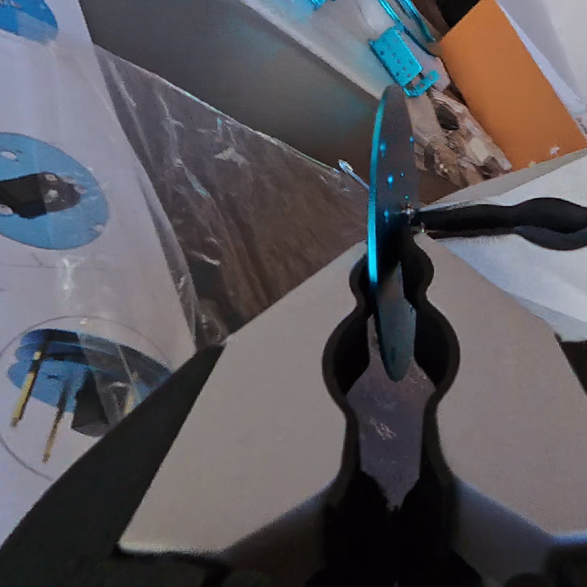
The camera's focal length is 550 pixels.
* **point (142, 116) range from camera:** 22.0 centimeters
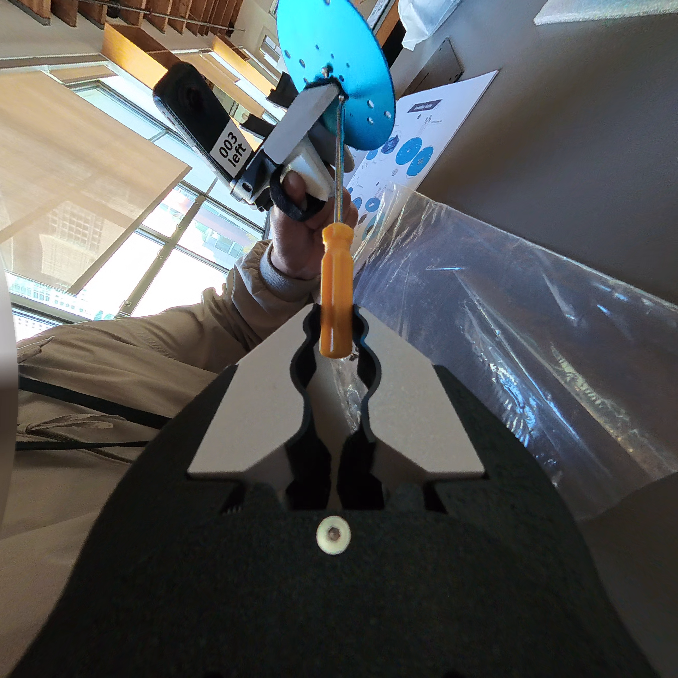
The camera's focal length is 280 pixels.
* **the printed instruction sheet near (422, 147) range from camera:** 31.1 centimeters
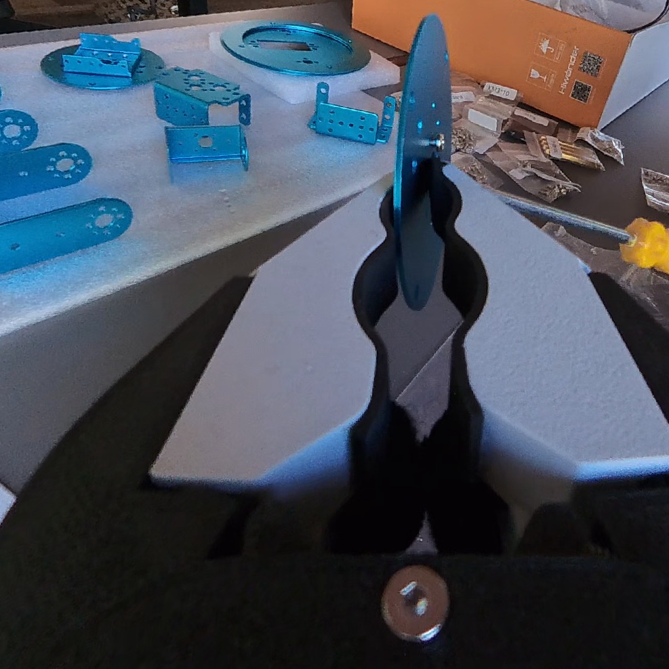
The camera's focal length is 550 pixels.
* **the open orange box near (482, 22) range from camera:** 42.1 centimeters
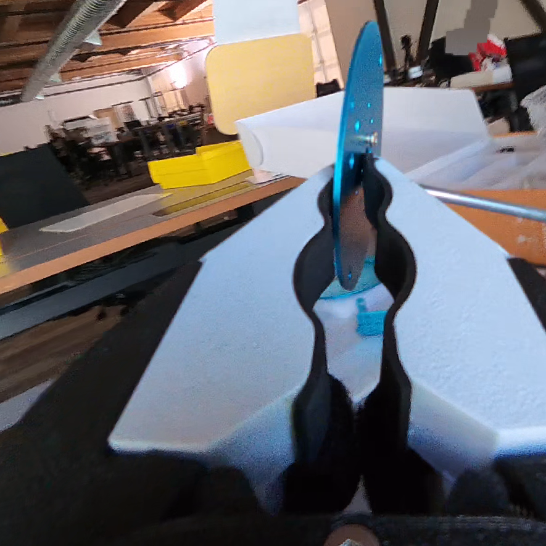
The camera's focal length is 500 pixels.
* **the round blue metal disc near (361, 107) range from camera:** 12.7 centimeters
